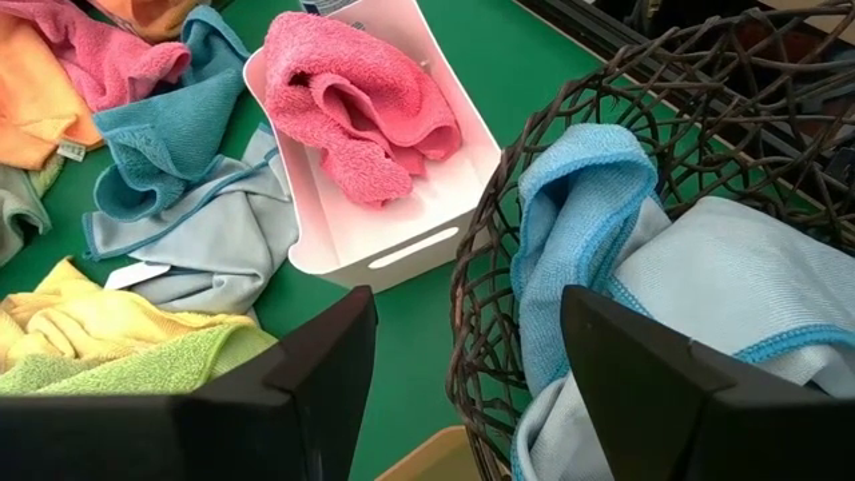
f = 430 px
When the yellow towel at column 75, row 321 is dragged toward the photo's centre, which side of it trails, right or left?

Left

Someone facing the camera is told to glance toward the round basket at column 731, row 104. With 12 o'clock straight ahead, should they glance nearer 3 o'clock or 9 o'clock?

9 o'clock

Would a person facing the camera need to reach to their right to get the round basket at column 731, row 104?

No

